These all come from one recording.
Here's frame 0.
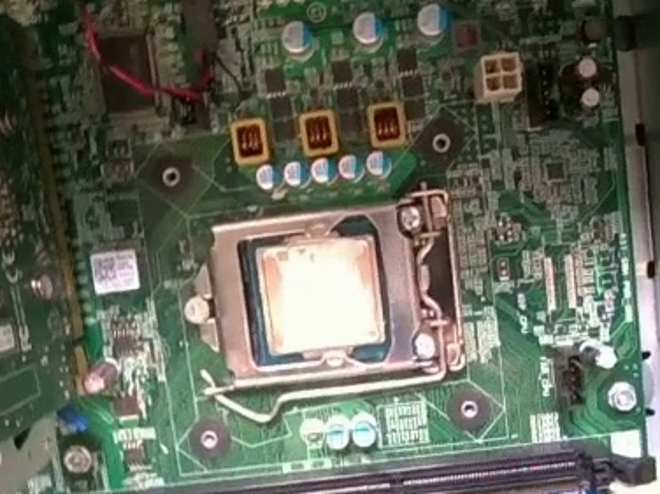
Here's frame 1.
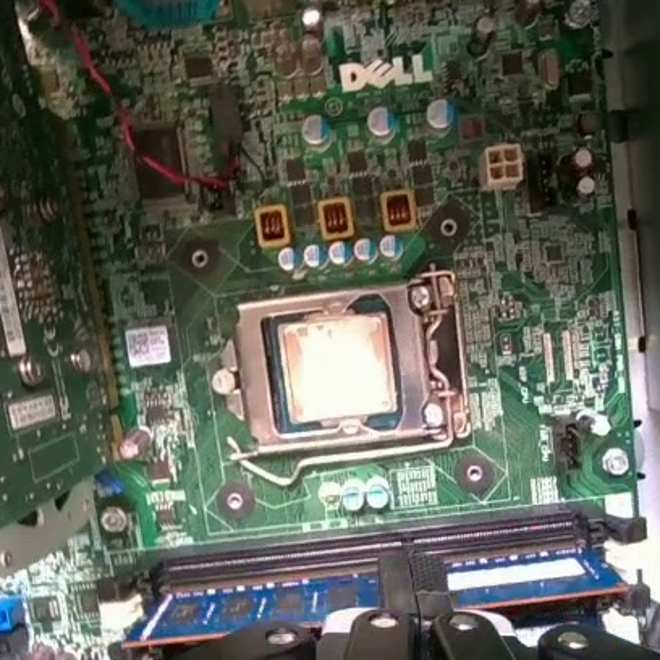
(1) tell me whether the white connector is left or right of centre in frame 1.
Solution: right
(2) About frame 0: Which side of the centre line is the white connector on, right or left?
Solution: right
